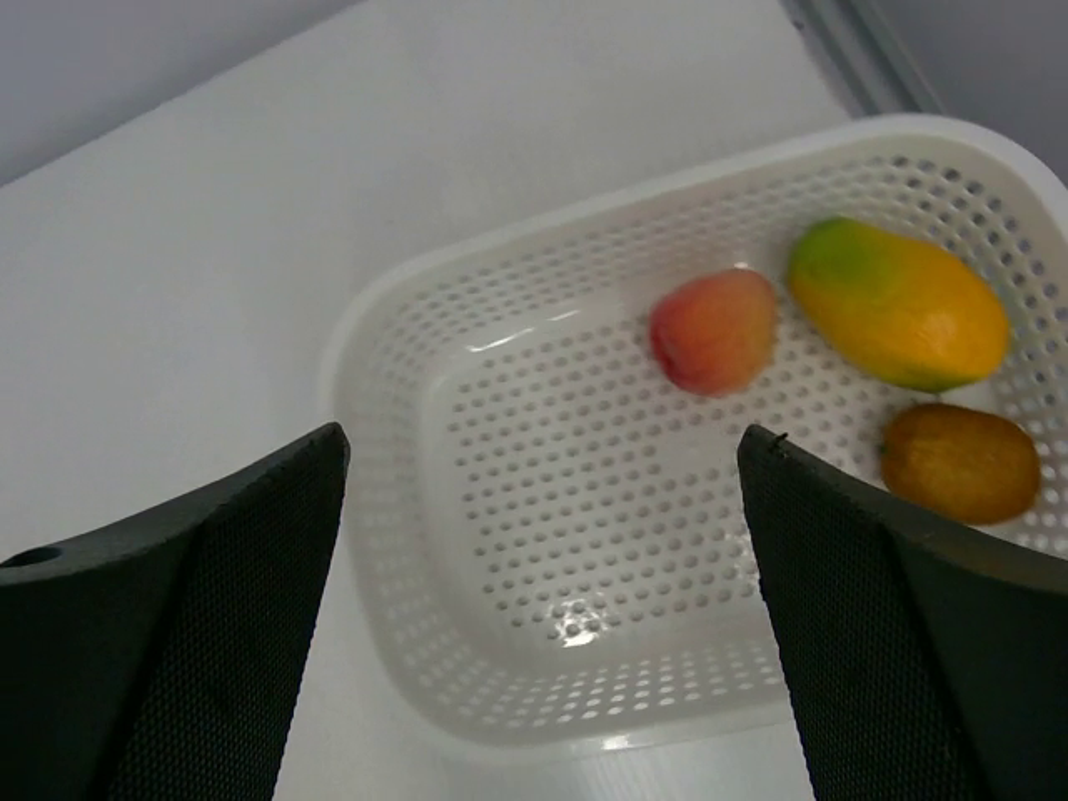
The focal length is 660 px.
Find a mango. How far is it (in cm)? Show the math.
Position in the image: (895, 301)
Opposite edges: (792, 254), (1002, 359)
Size in the image = √((1002 - 792)² + (359 - 254)²) = 235 px
True size ≈ 10.5 cm
Distance = focal length × true size / size in the image = 660 × 10.5 / 235 = 29.5 cm
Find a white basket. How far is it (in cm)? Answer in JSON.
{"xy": [546, 504], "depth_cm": 36.8}
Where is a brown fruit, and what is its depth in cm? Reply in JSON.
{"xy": [962, 463], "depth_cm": 29.4}
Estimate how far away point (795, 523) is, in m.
0.110
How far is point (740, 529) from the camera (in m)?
0.347
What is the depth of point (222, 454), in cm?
41.0
